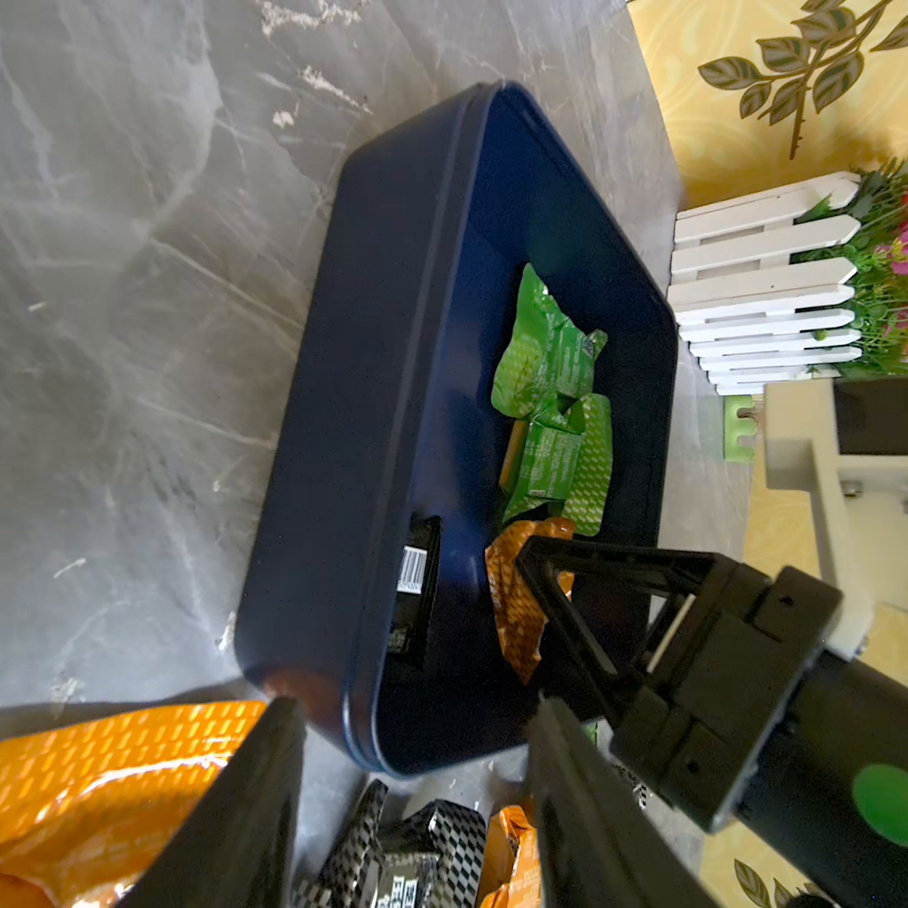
How much farther forward along the tool axis is the orange packet at [84, 796] than the fingertips?
[A] 11 mm
[B] 51 mm
[C] 24 mm
[D] 108 mm
-> [A] 11 mm
Need the left-right offset of the orange packet at [84, 796] wrt the fingertips.
[A] 79 mm to the right
[B] 79 mm to the left
-> [B] 79 mm to the left
Does the green packet at [548, 361] lie left or right of the jaws?
[A] right
[B] left
-> [A] right
What is the depth gap between the gripper fingertips and the green packet at [548, 361], along the approach direction only?
[A] 185 mm
[B] 272 mm
[C] 590 mm
[D] 401 mm
-> [A] 185 mm
vertical offset of the green packet at [548, 361] from the tool axis in the tool frame? A rough figure will do.
-> 5 mm up
